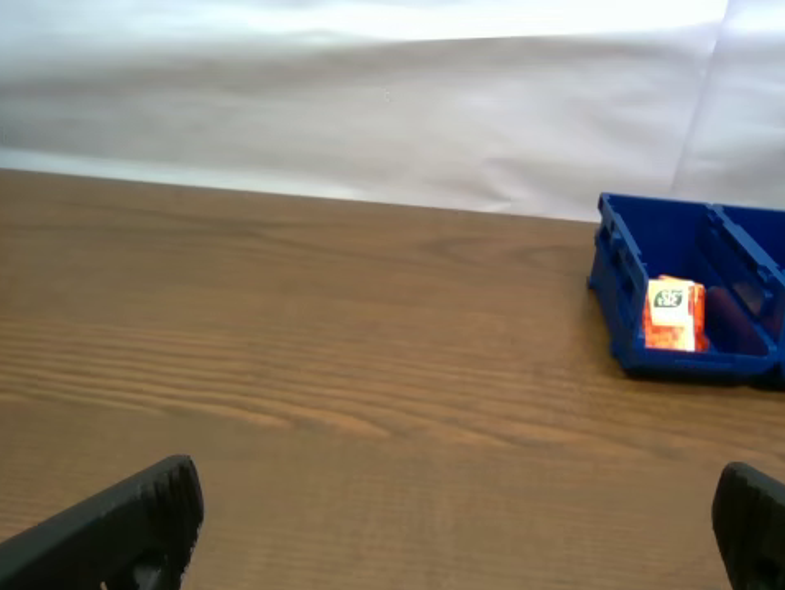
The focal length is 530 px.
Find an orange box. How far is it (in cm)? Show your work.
Position in the image: (675, 313)
Opposite edges: (675, 278), (675, 350)
Size in the image = 350 - 278 = 72 px
Real size ~ 5.2 cm
Depth = focal length * real size / size in the image = 530 * 5.2 / 72 = 38.3 cm
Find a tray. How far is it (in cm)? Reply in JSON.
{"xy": [623, 313], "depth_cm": 38.6}
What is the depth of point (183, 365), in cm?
36.0
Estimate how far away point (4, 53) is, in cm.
55.2
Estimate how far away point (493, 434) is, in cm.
32.7
